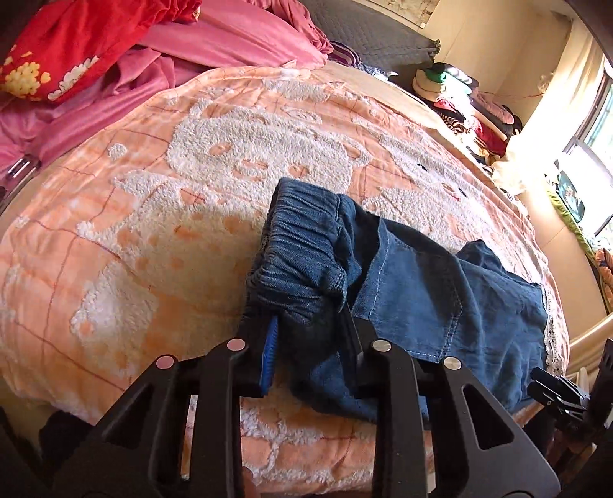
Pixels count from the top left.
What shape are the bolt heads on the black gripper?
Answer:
Round
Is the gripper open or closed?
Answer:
The gripper is open.
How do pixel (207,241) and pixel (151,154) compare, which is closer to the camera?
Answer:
Pixel (207,241).
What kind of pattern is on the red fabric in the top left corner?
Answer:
Floral
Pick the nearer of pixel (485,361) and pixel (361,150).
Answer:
Pixel (485,361).
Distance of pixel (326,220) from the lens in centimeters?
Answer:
13.1 centimeters.
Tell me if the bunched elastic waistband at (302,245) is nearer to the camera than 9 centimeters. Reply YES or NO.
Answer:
NO.
